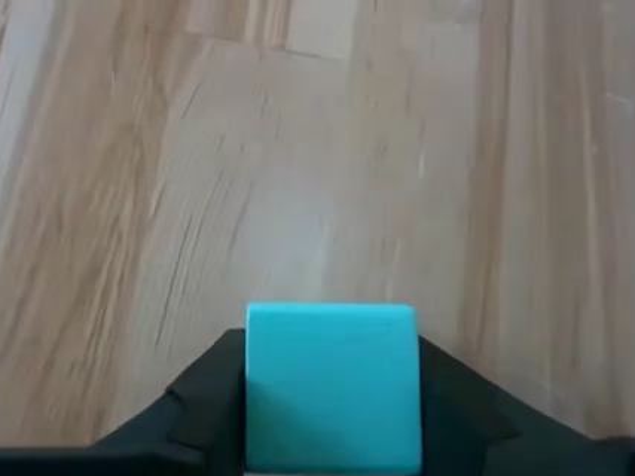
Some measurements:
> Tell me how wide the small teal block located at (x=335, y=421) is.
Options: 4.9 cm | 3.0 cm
3.0 cm
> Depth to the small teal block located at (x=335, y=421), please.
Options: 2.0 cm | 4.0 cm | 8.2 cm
8.2 cm
